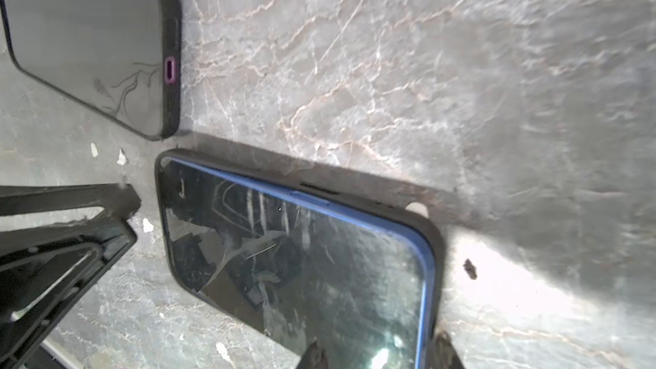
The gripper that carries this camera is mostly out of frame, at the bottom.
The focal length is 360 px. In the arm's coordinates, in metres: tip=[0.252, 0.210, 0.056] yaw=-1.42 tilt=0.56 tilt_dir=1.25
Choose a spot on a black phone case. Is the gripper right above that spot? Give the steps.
Black phone case: pixel (435, 250)
Spot straight below the gripper: (418, 298)
Offset right in the picture ≈ 0.003 m
Offset up in the picture ≈ 0.014 m
Picture right, in the arm's axes = (cos(yaw), sin(yaw)) = (cos(-1.42), sin(-1.42)) = (0.150, -0.989)
Picture up, in the arm's axes = (-sin(yaw), cos(yaw)) = (0.989, 0.150)
Move = offset right × picture right + offset up × picture up = 0.003 × (0.150, -0.989) + 0.014 × (0.989, 0.150) = (0.014, -0.001) m
New position = tip + move = (0.252, 0.210) + (0.014, -0.001) = (0.266, 0.209) m
Distance to move = √(0.014² + (-0.001)²) = 0.014 m
Lined up (within 0.02 m)? 0.014 < 0.02, so yes
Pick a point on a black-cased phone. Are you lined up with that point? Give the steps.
Black-cased phone: pixel (87, 31)
Spot straight below the gripper: (418, 298)
Offset right in the picture ≈ -0.184 m
Offset up in the picture ≈ 0.091 m
Picture right, in the arm's axes = (cos(yaw), sin(yaw)) = (cos(-1.42), sin(-1.42)) = (0.150, -0.989)
Picture up, in the arm's axes = (-sin(yaw), cos(yaw)) = (0.989, 0.150)
Move = offset right × picture right + offset up × picture up = -0.184 × (0.150, -0.989) + 0.091 × (0.989, 0.150) = (0.062, 0.196) m
New position = tip + move = (0.252, 0.210) + (0.062, 0.196) = (0.314, 0.406) m
Distance to move = √(0.062² + 0.196²) = 0.206 m
Lined up (within 0.02 m)? 0.206 ≥ 0.02, so no
